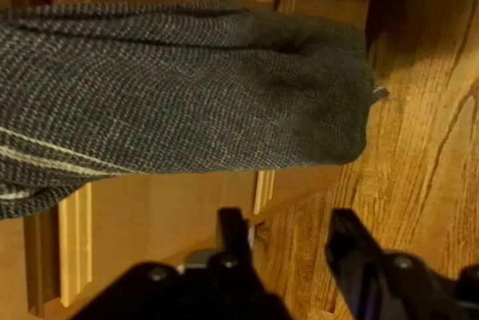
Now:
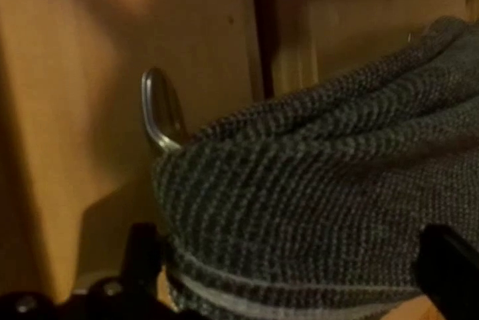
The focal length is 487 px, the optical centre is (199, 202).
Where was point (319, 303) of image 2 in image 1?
[6, 143]
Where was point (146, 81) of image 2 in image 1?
out of view
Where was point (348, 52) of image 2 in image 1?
[127, 0]
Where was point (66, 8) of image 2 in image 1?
out of view
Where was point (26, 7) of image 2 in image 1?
out of view
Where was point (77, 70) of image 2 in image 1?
out of view
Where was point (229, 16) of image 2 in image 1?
out of view
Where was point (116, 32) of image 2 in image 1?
out of view
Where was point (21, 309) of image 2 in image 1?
on the gripper
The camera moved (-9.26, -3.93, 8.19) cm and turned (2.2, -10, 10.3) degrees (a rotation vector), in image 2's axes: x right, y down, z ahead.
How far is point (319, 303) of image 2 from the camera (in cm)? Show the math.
Match in image 1: (6, 143)
Lens distortion: small
Corrected for the turn = (6, 143) rotated by (-2.2, 10, -10.3) degrees = (94, 191)
Parallax in x = 94 - 319 = -225 px
Pixels from centre = 94 - 199 = -105 px
Depth = (focal length * move right - pixels from centre * move ahead) / parallax = (487 * (-9.26) - (-105) * 8.19) / (-225) = (-4509.62 - (-859.95)) / (-225) = -3649.67 / (-225) = 16.2 cm
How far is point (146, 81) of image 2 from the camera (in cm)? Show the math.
Match in image 1: out of view, so can't triangulate
Depth by eye ~ 15.7 cm
